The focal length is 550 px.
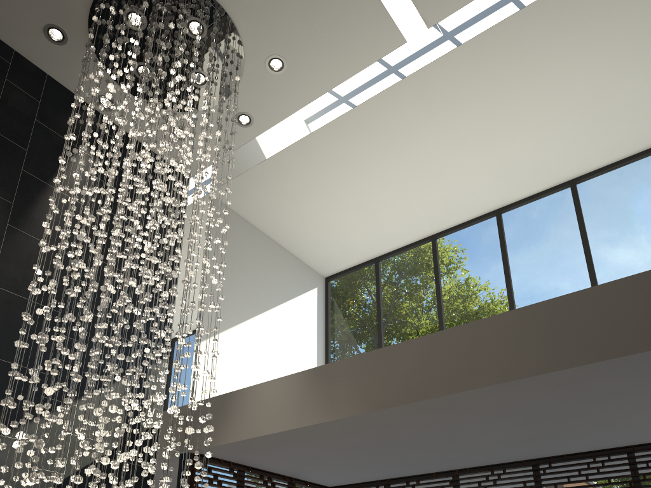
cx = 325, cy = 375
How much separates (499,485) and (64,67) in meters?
5.74

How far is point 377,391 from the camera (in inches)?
163

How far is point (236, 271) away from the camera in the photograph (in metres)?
6.55

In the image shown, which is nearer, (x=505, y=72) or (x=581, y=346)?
(x=581, y=346)

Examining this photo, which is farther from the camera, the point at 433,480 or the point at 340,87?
the point at 433,480

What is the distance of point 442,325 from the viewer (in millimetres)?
6713

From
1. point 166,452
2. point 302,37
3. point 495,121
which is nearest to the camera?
point 166,452

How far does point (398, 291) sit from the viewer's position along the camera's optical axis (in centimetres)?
730

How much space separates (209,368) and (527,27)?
4.26 meters

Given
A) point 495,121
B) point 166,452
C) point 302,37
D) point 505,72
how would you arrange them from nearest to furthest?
1. point 166,452
2. point 302,37
3. point 505,72
4. point 495,121

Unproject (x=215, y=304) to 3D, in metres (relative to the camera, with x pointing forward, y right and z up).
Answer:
(3.70, -0.74, 0.48)

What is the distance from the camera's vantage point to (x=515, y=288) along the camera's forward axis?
630 centimetres

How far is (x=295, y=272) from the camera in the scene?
7.58m

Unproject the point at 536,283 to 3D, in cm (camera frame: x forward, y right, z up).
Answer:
(617, 237, 104)

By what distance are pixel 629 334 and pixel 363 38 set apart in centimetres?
336

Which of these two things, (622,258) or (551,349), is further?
(622,258)

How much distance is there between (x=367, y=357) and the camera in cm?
431

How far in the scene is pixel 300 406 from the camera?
4.57m

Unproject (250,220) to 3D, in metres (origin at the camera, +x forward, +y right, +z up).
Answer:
(6.95, -0.95, 1.97)

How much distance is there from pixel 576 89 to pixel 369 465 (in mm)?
4159

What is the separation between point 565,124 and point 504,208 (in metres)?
1.27

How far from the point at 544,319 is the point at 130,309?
102 inches

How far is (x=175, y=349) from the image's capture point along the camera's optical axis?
551 centimetres
